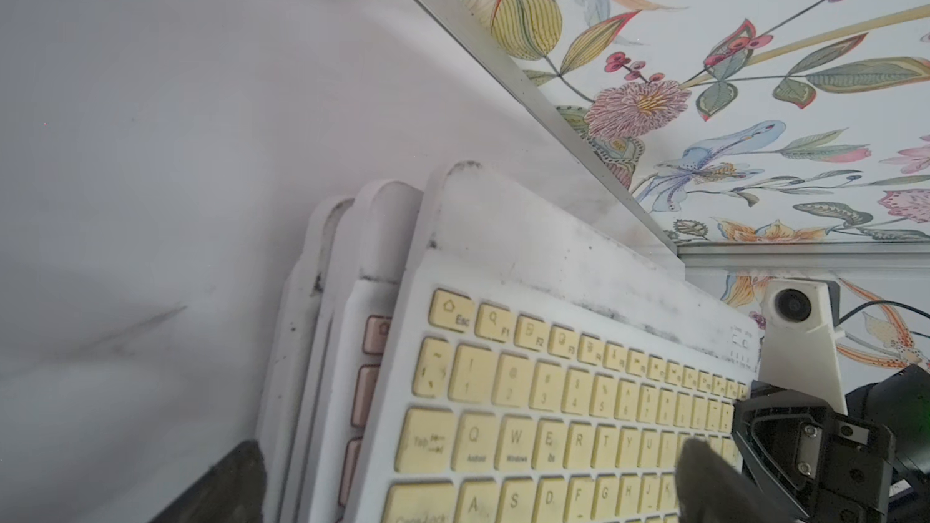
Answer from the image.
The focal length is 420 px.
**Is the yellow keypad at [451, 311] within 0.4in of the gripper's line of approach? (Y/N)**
N.

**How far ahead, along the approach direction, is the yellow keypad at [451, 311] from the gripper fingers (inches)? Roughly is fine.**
1in.

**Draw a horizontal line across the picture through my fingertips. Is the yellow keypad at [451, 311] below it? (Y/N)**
N.

